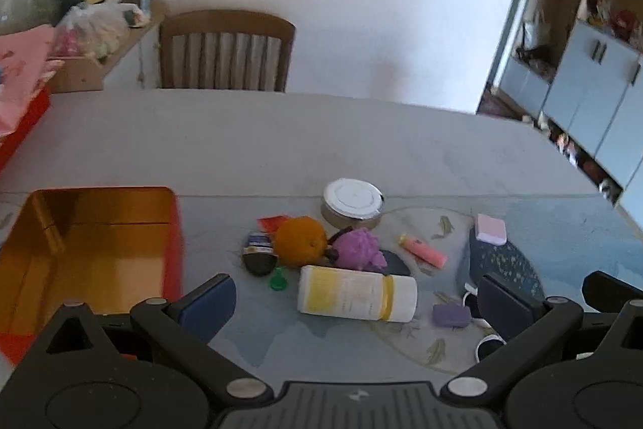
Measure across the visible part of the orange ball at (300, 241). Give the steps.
Real span ≈ 5.5 cm
Opposite edges: (273, 247), (326, 236)
Apparent span = √((326 - 273)² + (247 - 236)²) = 54 px
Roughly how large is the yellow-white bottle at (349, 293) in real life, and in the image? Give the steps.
Real span ≈ 10.8 cm
Opposite edges: (298, 288), (416, 301)
Apparent span = √((416 - 298)² + (301 - 288)²) = 119 px
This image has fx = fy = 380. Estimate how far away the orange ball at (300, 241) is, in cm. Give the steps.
Depth = focal length · real span / apparent span = 380 · 5.5 / 54 = 38.7 cm
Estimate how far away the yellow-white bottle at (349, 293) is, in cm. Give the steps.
Depth = focal length · real span / apparent span = 380 · 10.8 / 119 = 34.5 cm
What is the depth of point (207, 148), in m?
0.53
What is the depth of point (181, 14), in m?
1.02
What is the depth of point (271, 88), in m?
1.26
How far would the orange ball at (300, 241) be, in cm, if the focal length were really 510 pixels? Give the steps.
Depth = focal length · real span / apparent span = 510 · 5.5 / 54 = 51.9 cm
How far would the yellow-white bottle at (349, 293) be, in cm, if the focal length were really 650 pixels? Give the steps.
Depth = focal length · real span / apparent span = 650 · 10.8 / 119 = 59.0 cm
